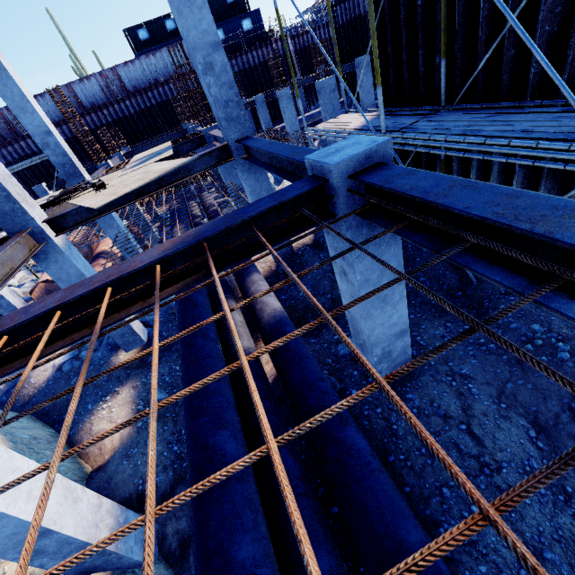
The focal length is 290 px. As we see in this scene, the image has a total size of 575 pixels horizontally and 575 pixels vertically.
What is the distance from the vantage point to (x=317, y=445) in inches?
140

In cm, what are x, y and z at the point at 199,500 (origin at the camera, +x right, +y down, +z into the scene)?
(-85, 206, 278)

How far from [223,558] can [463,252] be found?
9.85 feet

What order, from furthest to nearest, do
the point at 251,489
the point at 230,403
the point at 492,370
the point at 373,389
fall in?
1. the point at 492,370
2. the point at 230,403
3. the point at 251,489
4. the point at 373,389

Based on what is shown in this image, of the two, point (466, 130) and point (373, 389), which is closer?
point (373, 389)

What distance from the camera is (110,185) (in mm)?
7148

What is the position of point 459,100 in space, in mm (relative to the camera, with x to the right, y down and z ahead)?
(3520, -3833, 5883)

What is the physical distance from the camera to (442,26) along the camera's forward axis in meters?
5.37

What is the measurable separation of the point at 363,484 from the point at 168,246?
3098mm

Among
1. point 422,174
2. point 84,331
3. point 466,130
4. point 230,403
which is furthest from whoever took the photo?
point 466,130

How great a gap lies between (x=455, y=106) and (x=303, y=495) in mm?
7349

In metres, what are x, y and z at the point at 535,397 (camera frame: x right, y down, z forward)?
(3.21, 1.43, 3.72)

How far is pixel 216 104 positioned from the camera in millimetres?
6141

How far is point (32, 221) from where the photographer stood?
5.98 meters

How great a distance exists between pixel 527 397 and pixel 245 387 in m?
3.86

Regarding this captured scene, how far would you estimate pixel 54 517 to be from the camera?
346 centimetres

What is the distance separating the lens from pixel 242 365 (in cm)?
135

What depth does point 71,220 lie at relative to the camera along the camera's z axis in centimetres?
645

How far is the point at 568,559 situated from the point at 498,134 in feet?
16.6

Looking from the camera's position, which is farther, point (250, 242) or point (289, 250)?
point (289, 250)

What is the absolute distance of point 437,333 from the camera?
16.5ft

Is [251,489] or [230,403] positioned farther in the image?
[230,403]

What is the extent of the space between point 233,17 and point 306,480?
117 ft
